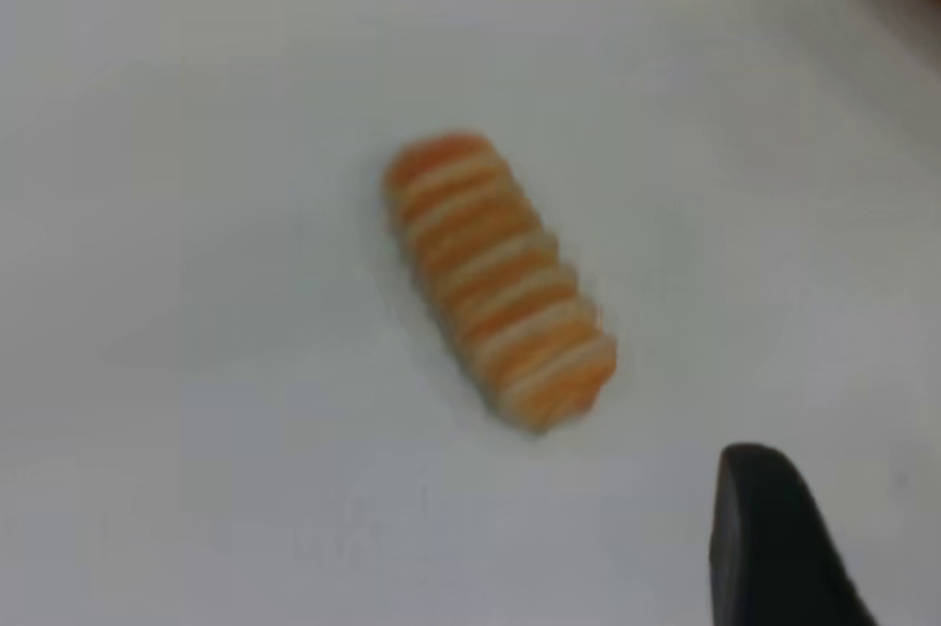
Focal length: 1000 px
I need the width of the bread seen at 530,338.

Roughly 2.5 inches.

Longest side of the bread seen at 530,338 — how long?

Roughly 5.7 inches.

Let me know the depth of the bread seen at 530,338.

Roughly 17.0 inches.

